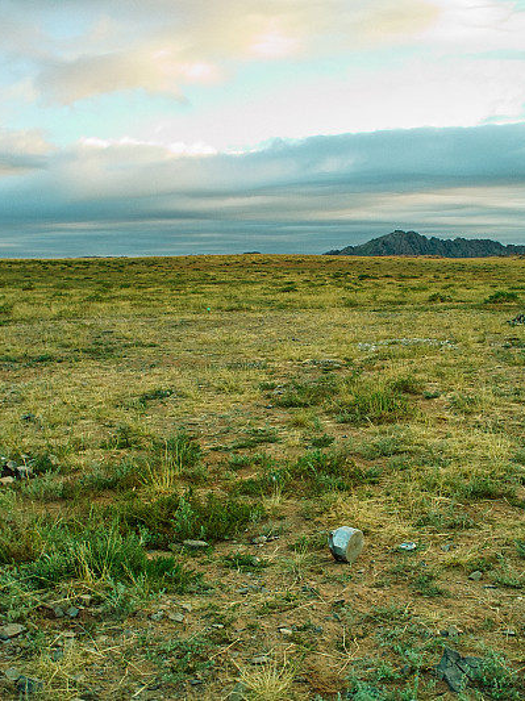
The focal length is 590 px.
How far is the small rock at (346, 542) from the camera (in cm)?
496.5
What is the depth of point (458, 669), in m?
3.58
